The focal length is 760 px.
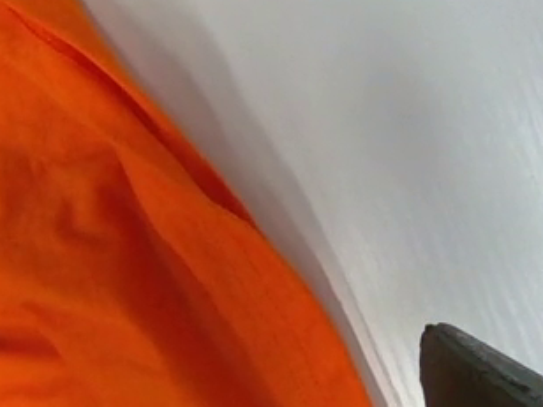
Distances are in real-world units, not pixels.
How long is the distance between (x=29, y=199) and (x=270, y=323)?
0.298 feet

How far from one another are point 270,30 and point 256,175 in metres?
0.04

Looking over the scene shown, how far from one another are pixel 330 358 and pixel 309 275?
26 mm

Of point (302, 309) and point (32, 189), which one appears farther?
point (32, 189)

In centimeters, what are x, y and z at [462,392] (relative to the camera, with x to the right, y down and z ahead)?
(3.1, 3.1, 12.7)

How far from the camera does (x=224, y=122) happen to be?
240 millimetres

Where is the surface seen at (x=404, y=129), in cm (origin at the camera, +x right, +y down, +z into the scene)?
(3.8, -2.1, 22.6)

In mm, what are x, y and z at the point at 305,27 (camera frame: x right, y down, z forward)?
(10, -52, 231)

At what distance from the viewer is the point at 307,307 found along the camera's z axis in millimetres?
229

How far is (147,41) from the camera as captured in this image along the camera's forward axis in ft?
0.80

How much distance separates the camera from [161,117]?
0.22 m

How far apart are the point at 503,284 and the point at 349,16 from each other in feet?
0.29

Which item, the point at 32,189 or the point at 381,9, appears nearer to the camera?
the point at 381,9

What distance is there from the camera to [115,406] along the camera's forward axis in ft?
0.79

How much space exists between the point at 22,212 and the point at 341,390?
119 mm

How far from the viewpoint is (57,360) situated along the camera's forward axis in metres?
0.26

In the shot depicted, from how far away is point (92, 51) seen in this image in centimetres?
22.0

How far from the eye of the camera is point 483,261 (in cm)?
22.4

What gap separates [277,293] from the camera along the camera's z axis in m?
0.23

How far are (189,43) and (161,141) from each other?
35 millimetres
